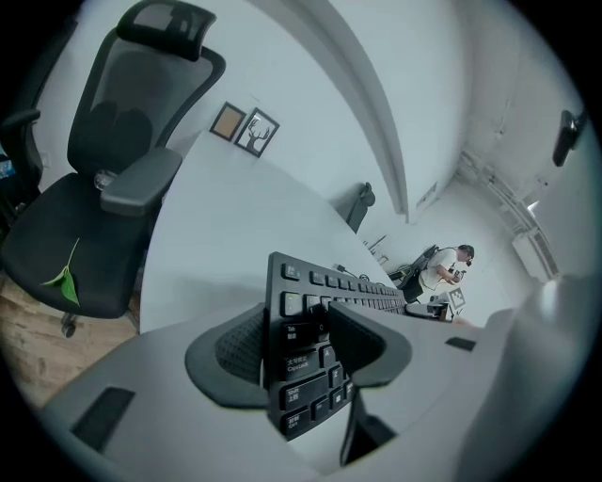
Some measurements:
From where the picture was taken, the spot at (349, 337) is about 2.7 inches away.
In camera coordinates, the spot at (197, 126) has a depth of 16.6 inches.
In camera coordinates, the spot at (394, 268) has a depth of 97.4 inches.
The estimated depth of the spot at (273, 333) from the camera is 3.1 inches.
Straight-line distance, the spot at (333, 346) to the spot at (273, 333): 1.7 inches.
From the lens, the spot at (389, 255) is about 101.3 inches away.
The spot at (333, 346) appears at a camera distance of 3.3 inches.
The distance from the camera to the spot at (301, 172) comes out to 33.7 inches.
